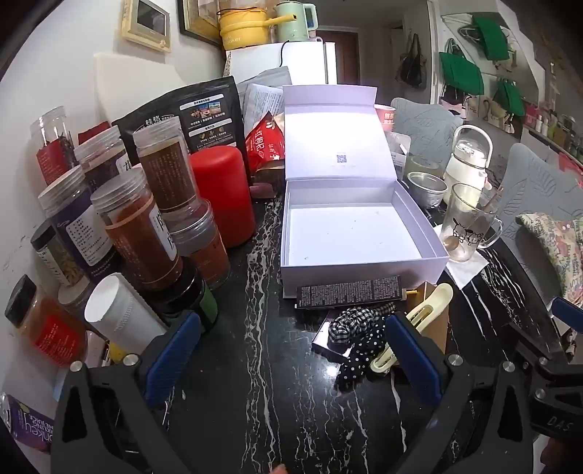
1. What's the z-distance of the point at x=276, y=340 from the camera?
approximately 24.3 cm
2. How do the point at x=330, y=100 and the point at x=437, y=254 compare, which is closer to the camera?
the point at x=437, y=254
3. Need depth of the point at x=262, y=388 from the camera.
approximately 20.0 cm
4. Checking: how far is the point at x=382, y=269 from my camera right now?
approximately 24.8 cm
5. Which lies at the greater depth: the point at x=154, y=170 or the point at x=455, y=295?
the point at x=455, y=295
